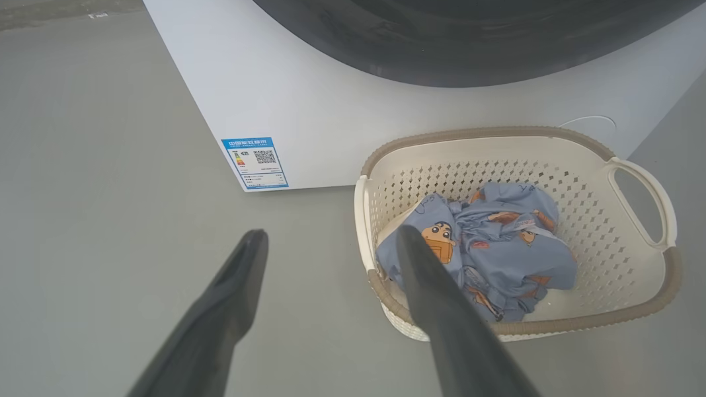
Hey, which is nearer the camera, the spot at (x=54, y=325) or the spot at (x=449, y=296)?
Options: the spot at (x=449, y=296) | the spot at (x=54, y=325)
the spot at (x=449, y=296)
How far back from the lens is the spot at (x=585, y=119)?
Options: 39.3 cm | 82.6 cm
39.3 cm
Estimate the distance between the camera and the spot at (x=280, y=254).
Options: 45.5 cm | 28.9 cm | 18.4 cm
45.5 cm
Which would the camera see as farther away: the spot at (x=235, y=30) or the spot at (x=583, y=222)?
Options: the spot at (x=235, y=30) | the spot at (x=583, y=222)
the spot at (x=583, y=222)
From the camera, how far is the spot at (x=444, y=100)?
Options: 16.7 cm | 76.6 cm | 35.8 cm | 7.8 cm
35.8 cm
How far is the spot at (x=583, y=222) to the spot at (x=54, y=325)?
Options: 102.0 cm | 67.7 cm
67.7 cm
